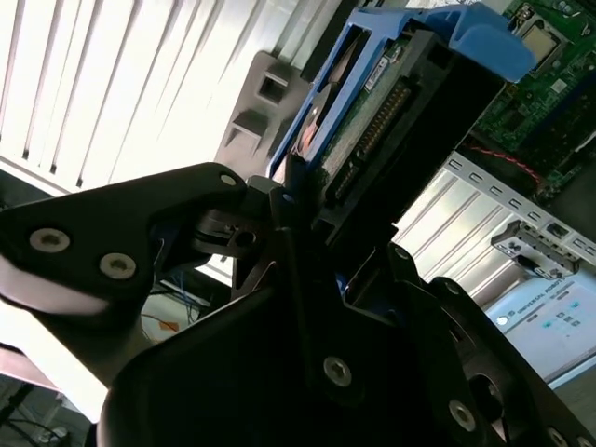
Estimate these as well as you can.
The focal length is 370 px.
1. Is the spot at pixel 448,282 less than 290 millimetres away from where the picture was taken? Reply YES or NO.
YES
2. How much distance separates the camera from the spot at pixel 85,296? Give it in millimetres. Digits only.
66
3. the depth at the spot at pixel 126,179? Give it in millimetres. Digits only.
527
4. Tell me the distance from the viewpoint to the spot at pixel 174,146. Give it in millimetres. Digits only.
495
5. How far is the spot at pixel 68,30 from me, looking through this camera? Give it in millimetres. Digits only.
431
